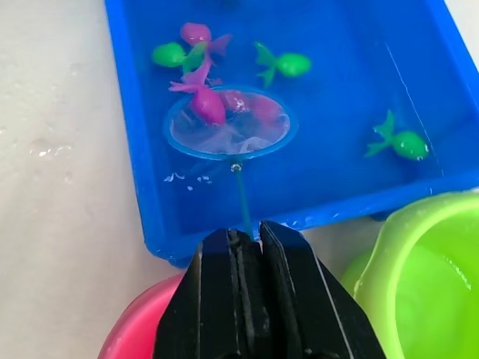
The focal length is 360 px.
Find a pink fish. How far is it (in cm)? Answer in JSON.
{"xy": [194, 34], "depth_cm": 25.3}
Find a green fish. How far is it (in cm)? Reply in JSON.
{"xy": [292, 65], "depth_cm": 24.7}
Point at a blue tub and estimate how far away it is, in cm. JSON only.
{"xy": [384, 48], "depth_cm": 26.0}
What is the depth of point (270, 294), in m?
0.069
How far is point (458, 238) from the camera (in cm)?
19.7
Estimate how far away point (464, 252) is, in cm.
20.4
